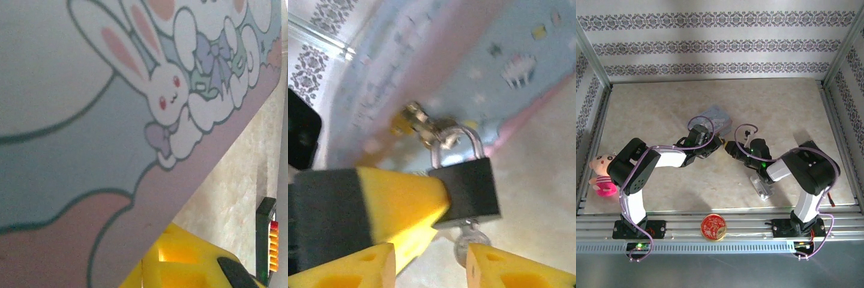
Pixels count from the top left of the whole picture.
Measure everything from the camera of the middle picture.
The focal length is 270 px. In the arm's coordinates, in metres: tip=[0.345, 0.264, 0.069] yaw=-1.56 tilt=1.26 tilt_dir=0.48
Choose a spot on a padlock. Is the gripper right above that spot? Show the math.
Padlock: pixel (471, 186)
Going straight down, the gripper lands at: (539, 272)
Offset right in the image ~ 0.000 m
Offset up in the image ~ 0.032 m
Image right, in the arm's axes = (cos(yaw), sin(yaw)) = (cos(-1.56), sin(-1.56)) = (0.011, -1.000)
Image up, in the arm's axes = (-sin(yaw), cos(yaw)) = (1.000, 0.011)
Move = offset right * image right + offset up * image up = 0.000 * (0.011, -1.000) + 0.032 * (1.000, 0.011) = (0.032, 0.000) m
Target = tip + move = (0.345, 0.264) + (0.032, 0.000) = (0.377, 0.264) m
Distance to move = sqrt(0.032**2 + 0.000**2) = 0.032 m
Lined up (within 0.02 m)? 0.032 >= 0.02, so no
